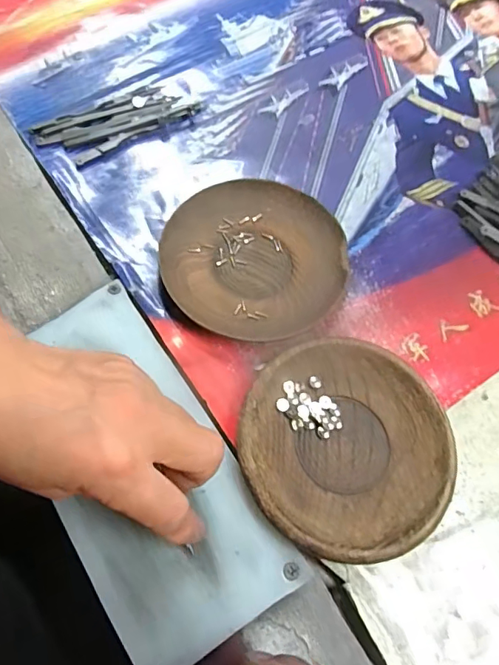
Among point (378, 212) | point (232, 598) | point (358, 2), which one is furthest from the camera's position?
point (358, 2)

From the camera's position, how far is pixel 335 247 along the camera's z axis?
0.317m

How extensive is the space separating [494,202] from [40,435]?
1.049ft

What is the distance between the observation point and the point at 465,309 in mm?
318

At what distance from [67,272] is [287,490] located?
19.4 cm

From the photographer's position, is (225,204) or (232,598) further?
(225,204)

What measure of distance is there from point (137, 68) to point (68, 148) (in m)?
0.099

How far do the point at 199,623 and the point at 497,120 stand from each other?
15.46 inches

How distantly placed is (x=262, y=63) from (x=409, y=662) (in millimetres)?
410

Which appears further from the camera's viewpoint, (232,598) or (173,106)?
(173,106)

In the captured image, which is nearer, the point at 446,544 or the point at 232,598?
the point at 232,598

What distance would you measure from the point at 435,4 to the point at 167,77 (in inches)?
9.38

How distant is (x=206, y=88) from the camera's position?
1.252ft

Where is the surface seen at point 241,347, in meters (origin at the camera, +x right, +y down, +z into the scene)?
(-0.007, 0.010, 0.296)

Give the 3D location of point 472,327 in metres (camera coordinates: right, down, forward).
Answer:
(0.134, -0.002, 0.313)

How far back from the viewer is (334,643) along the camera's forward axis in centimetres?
23.8

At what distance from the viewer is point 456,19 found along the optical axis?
42.5 centimetres

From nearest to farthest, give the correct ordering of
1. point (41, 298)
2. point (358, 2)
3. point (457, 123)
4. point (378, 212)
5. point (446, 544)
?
point (446, 544) → point (41, 298) → point (378, 212) → point (457, 123) → point (358, 2)

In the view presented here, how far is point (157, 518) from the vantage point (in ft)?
0.671

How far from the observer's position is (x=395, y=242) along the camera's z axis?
1.104 feet

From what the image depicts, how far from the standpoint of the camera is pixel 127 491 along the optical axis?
0.620 ft

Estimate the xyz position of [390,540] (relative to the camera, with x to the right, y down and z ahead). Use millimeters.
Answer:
(67, 102, 243)

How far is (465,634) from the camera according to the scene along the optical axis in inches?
9.60
